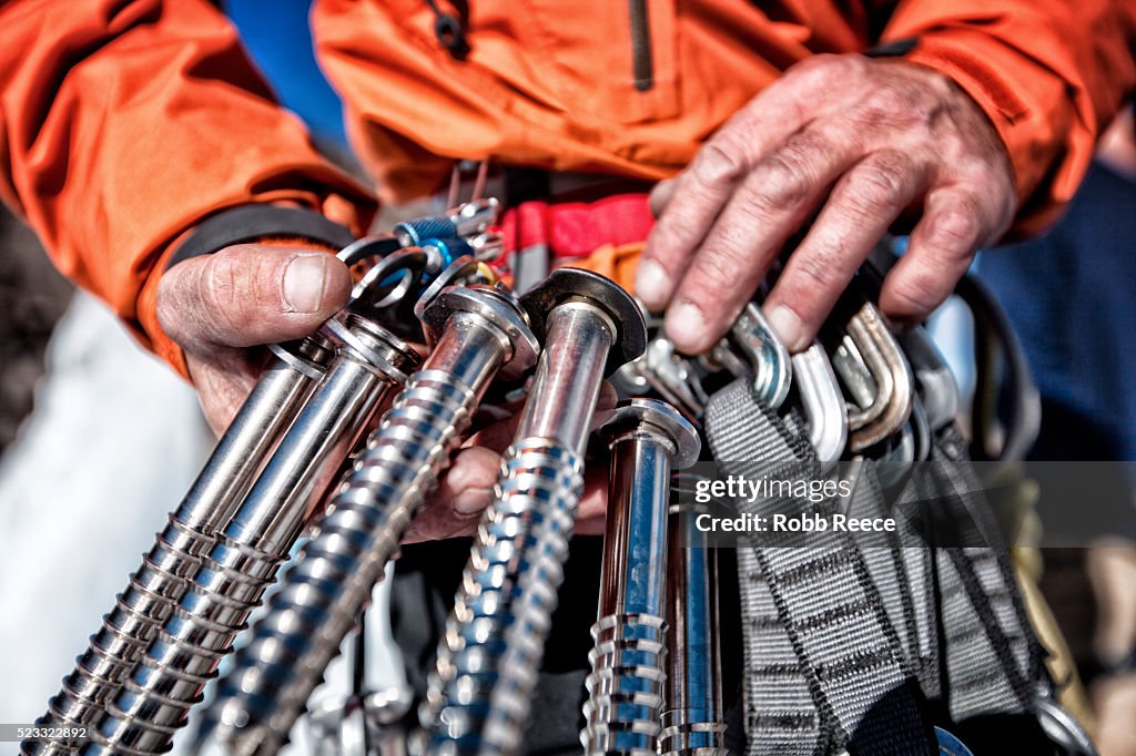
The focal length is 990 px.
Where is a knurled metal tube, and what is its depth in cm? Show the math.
Pixel: (247, 552)
Edges: (119, 753), (387, 334)
Apparent span = sqrt((387 - 119)^2 + (753 - 334)^2) = 497 px
Real span ≈ 14.1 cm
Depth = focal length * real span / apparent span = 990 * 14.1 / 497 = 28.1 cm
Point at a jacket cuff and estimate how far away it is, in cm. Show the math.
Pixel: (221, 238)
Edges: (139, 316), (314, 211)
Apparent span = sqrt((314 - 139)^2 + (316 - 211)^2) = 204 px
Real span ≈ 7.9 cm
Depth = focal length * real span / apparent span = 990 * 7.9 / 204 = 38.3 cm
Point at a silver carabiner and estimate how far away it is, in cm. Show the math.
Pixel: (881, 375)
Edges: (869, 302), (881, 440)
Apparent span = sqrt((881 - 869)^2 + (440 - 302)^2) = 139 px
Real span ≈ 4.9 cm
Depth = focal length * real span / apparent span = 990 * 4.9 / 139 = 34.9 cm
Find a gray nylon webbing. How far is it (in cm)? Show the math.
Pixel: (811, 615)
Edges: (737, 384), (855, 748)
Apparent span = sqrt((855 - 737)^2 + (748 - 384)^2) = 383 px
Real span ≈ 12.2 cm
Depth = focal length * real span / apparent span = 990 * 12.2 / 383 = 31.5 cm
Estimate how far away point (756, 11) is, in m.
0.411
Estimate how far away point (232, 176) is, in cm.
40.9
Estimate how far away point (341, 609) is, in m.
0.233
